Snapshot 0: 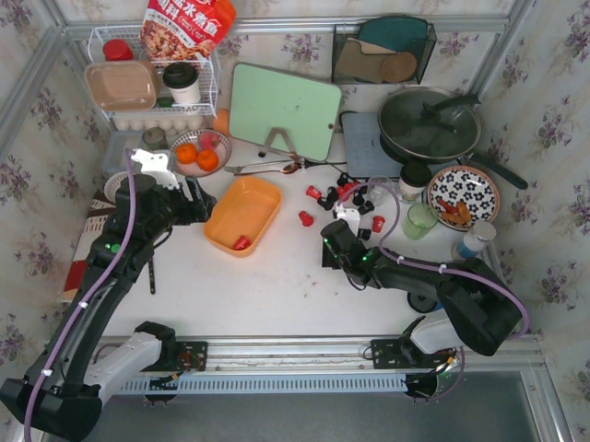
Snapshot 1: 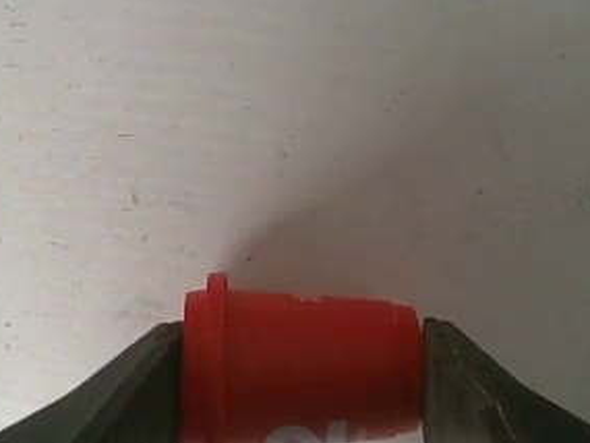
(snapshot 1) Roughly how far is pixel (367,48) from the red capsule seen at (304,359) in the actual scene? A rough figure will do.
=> The distance is about 6 centimeters.
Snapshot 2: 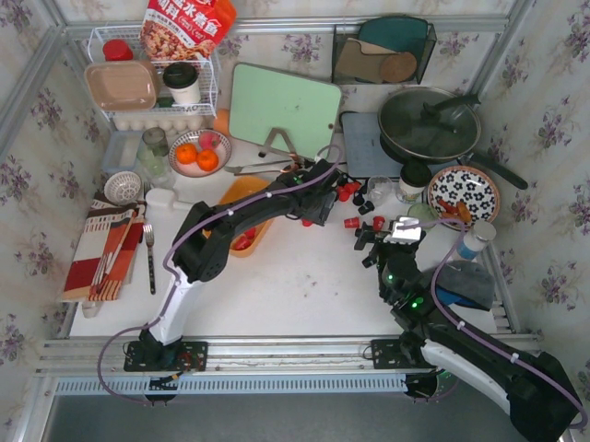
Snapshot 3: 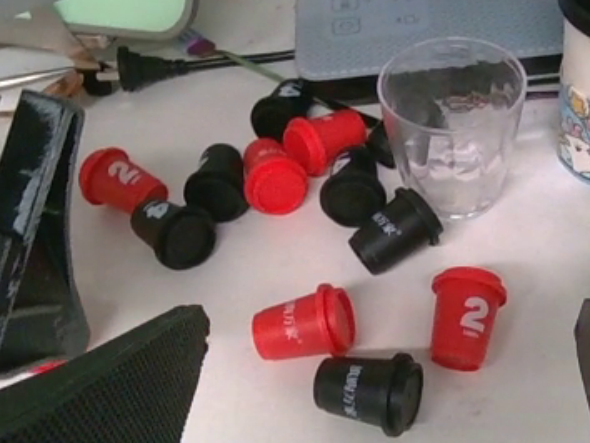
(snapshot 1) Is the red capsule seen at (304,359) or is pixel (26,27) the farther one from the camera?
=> It would be pixel (26,27).
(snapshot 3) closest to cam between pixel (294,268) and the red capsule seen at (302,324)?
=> The red capsule seen at (302,324) is closer.
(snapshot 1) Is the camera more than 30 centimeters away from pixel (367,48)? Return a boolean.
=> False
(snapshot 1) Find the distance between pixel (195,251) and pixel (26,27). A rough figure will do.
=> Approximately 6 centimeters.
